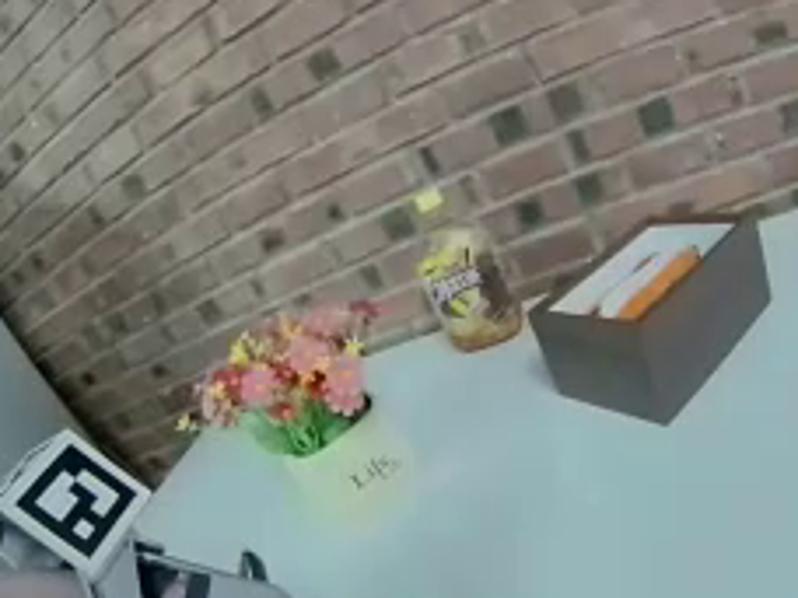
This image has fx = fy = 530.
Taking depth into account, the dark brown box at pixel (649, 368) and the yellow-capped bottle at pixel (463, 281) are 11.2 in apart.
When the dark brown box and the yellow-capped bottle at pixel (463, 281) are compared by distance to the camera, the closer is the dark brown box.
